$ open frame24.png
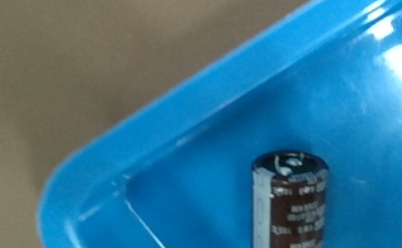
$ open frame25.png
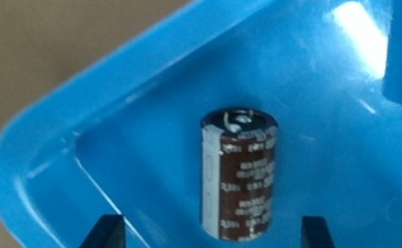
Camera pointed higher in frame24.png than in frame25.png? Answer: Yes
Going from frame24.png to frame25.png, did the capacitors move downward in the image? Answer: No
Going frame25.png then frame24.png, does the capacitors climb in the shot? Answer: No
